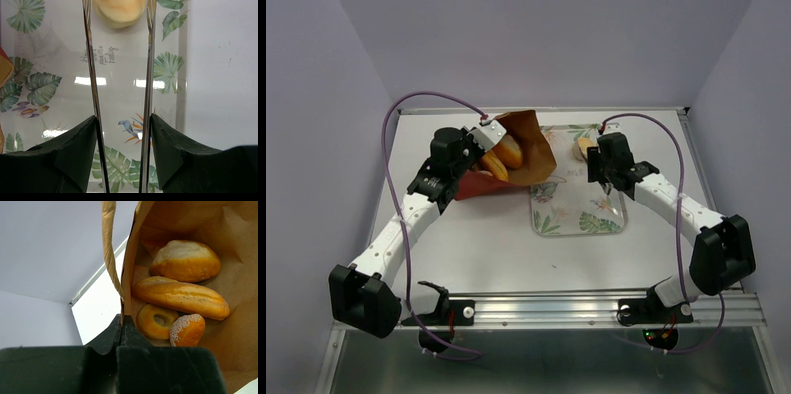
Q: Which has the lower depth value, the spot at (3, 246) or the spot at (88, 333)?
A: the spot at (3, 246)
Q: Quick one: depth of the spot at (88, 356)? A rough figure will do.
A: about 4 cm
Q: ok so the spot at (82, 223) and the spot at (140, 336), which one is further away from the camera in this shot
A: the spot at (82, 223)
